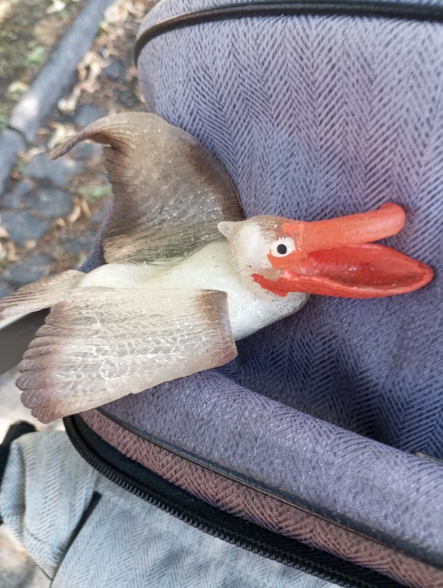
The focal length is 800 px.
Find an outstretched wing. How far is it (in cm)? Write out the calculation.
Location: (121, 345)
Edge pixels: (19, 377), (227, 314)
Span in the image = √((227 − 19)² + (377 − 314)²) = 217 px
Actual span ≈ 6.0 cm
Depth = focal length × actual span ÷ span in the image = 800 × 6.0 ÷ 217 = 22.1 cm
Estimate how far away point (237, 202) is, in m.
0.259
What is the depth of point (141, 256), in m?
0.259
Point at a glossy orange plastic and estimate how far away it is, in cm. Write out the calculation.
Location: (347, 258)
Edge pixels: (254, 274), (428, 267)
Span in the image = √((428 − 254)² + (274 − 267)²) = 174 px
Actual span ≈ 4.8 cm
Depth = focal length × actual span ÷ span in the image = 800 × 4.8 ÷ 174 = 22.1 cm
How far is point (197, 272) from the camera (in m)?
0.242
